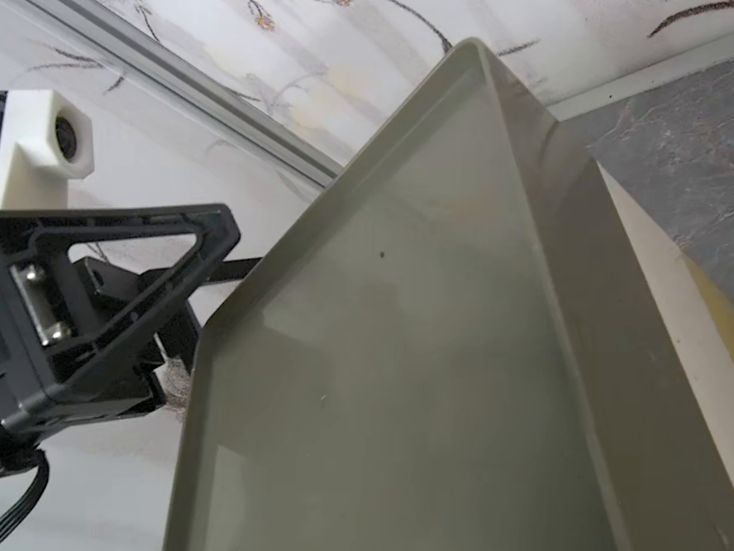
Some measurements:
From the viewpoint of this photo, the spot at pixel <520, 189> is 14.1 cm away.
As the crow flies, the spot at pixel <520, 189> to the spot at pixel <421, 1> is 40.5 cm.
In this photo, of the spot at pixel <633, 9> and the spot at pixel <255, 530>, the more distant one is the spot at pixel <633, 9>.
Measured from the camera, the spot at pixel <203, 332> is 27.7 cm away.
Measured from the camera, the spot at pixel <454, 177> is 17.3 cm away.
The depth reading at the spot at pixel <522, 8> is 46.2 cm.
